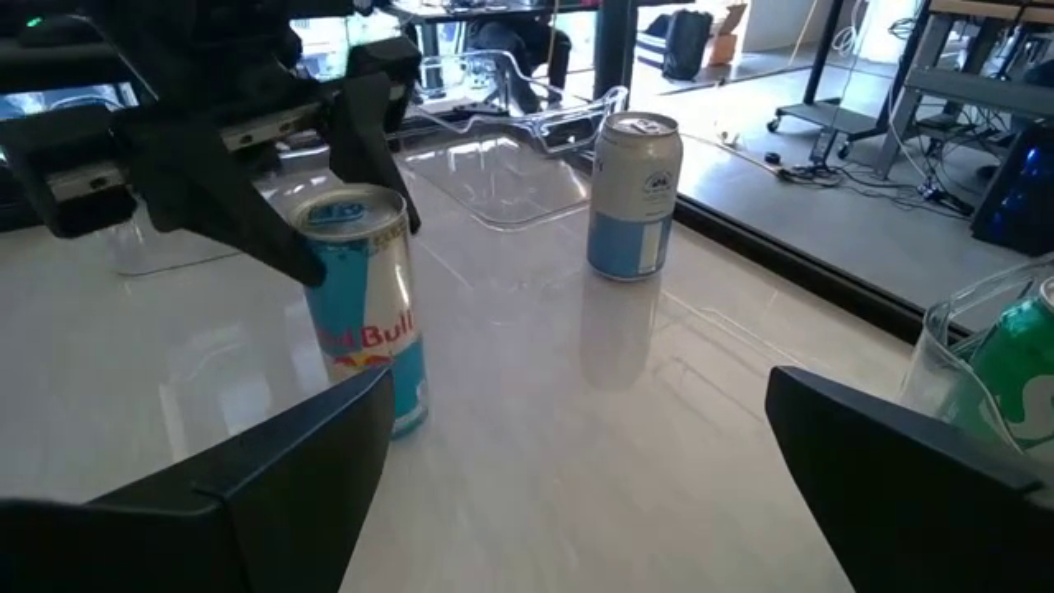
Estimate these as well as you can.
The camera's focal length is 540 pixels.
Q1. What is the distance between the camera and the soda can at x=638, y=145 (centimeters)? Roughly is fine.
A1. 38 centimeters

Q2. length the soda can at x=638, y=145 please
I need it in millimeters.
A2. 129 millimeters

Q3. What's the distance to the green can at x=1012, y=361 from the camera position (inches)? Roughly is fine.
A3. 8 inches

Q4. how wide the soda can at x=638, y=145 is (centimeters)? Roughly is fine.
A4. 6 centimeters

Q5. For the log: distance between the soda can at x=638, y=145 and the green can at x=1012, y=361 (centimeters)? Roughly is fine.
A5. 25 centimeters

